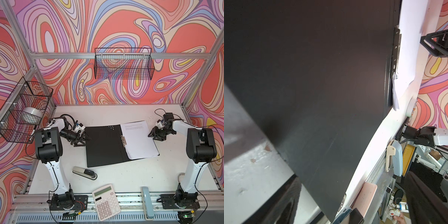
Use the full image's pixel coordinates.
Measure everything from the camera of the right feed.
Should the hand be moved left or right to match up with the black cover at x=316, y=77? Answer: Left for the black cover at x=316, y=77.
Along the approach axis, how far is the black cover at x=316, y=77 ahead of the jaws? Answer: Approximately 0.045 meters.
